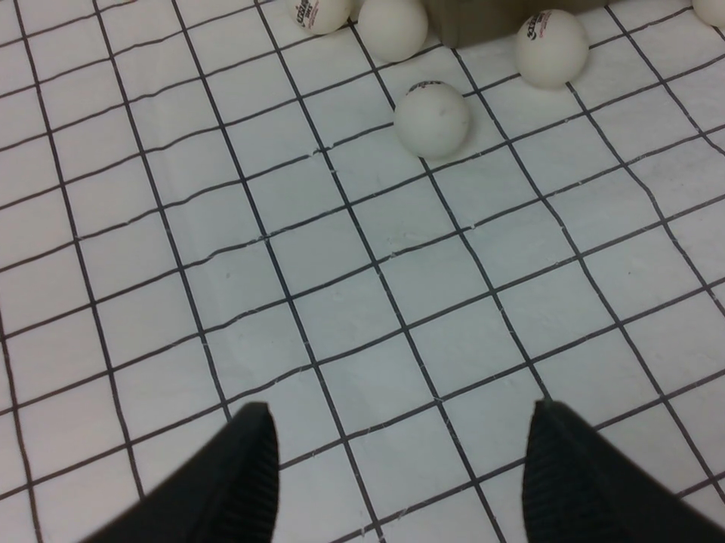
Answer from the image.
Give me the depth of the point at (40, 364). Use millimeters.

around 349mm

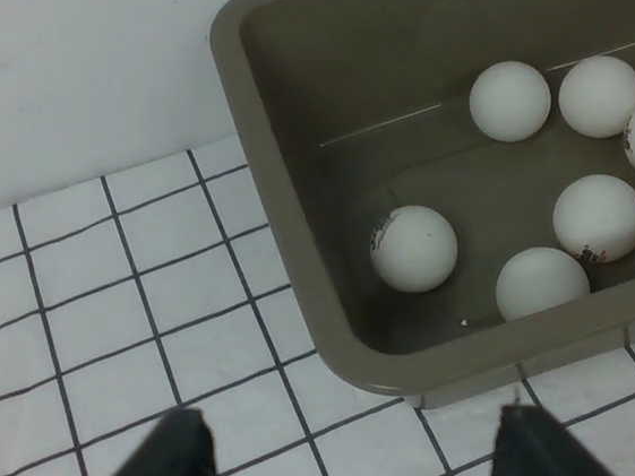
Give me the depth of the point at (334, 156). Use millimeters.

around 532mm

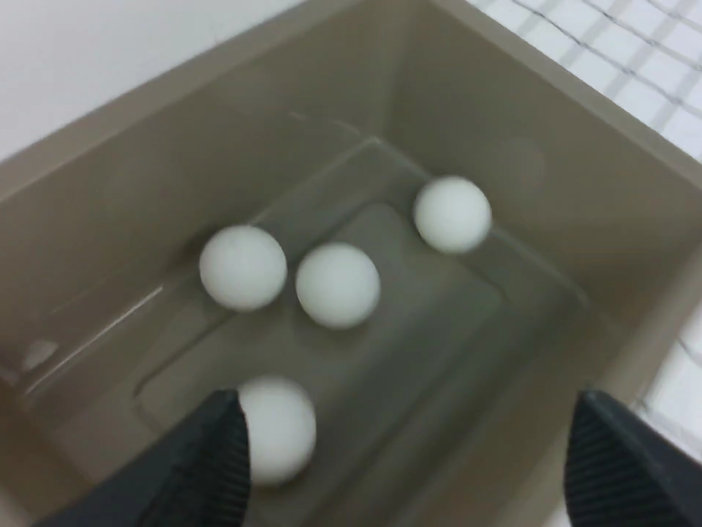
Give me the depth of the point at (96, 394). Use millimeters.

around 300mm

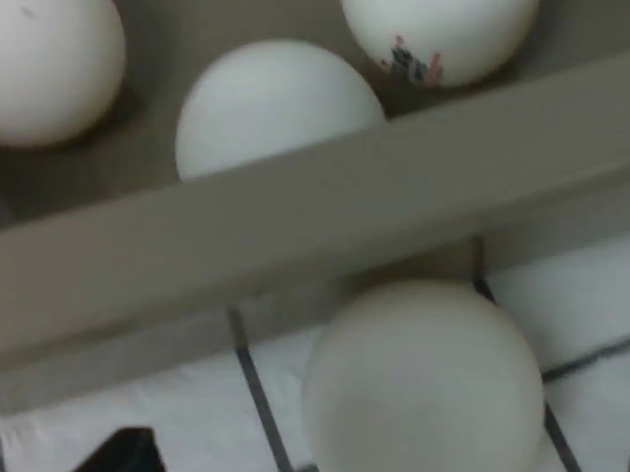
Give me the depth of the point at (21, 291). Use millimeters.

around 115mm

